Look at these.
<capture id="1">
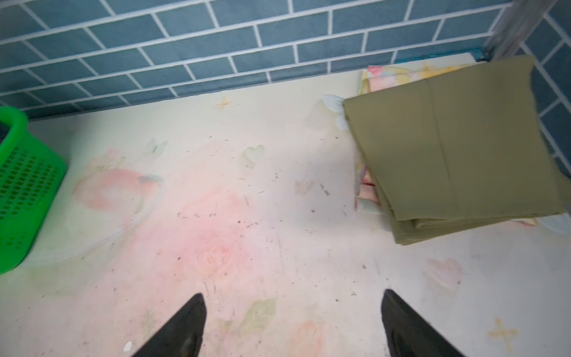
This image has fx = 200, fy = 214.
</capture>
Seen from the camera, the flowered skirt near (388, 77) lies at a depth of 0.31m.
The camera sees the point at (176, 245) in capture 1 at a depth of 0.29m.
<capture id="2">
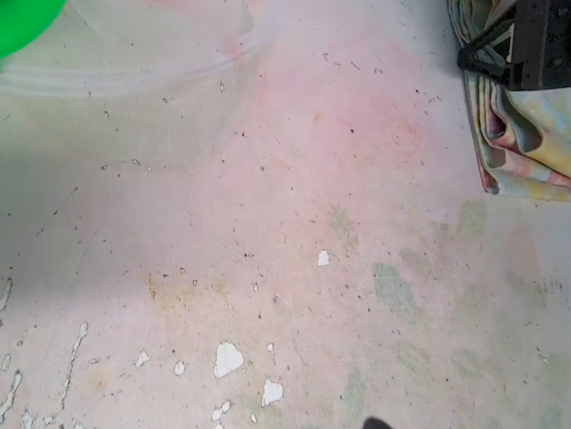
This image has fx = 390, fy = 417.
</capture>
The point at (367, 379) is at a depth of 0.31m.
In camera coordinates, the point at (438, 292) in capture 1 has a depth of 0.23m.
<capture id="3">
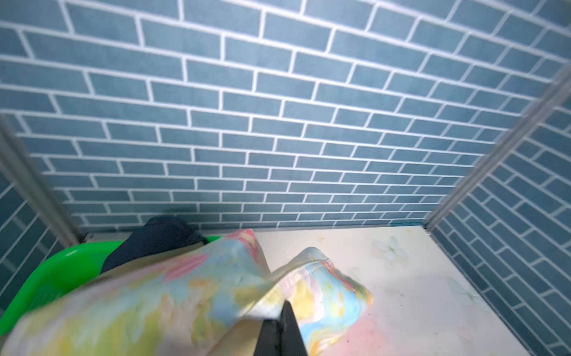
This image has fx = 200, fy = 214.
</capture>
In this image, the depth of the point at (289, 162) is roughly 0.52m.
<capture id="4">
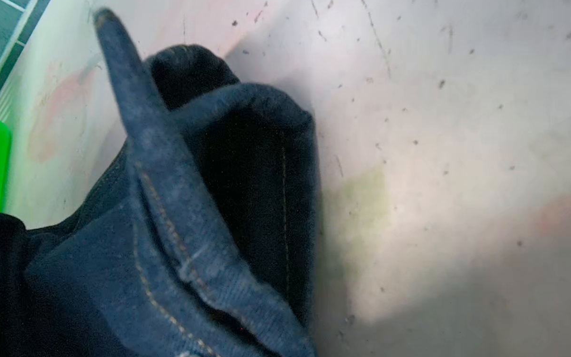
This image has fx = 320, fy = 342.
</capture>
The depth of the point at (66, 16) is 0.37m.
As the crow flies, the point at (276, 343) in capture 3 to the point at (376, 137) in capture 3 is 0.56m.
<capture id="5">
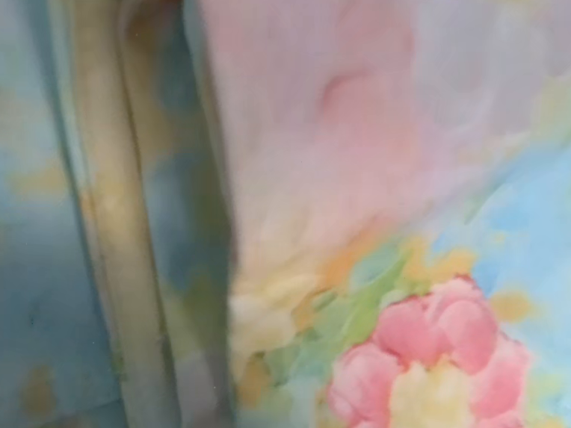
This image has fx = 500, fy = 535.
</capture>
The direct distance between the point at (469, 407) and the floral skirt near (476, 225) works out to 0.03m.
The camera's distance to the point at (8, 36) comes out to 0.09m.
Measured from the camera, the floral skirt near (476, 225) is 0.10m away.
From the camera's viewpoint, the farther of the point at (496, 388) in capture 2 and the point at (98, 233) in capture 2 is the point at (496, 388) in capture 2.
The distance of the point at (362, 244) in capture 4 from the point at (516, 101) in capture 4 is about 0.05m.
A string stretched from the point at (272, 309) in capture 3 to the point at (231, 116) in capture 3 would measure 0.38m.
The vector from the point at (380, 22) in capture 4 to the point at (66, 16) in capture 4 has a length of 0.38m.
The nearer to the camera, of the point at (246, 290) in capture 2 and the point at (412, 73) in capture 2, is the point at (246, 290) in capture 2.
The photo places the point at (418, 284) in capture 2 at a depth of 0.36m.
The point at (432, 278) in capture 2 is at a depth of 0.37m.
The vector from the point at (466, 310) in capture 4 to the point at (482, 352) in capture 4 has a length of 0.01m.
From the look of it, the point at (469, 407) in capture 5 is 0.09m from the camera.
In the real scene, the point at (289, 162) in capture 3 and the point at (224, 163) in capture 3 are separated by 0.16m, point to point.
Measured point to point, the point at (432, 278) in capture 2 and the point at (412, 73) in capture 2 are 0.18m apart.
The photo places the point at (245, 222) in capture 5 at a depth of 0.08m.
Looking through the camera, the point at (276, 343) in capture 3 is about 0.07m away.
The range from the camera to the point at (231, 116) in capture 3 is 0.41m.
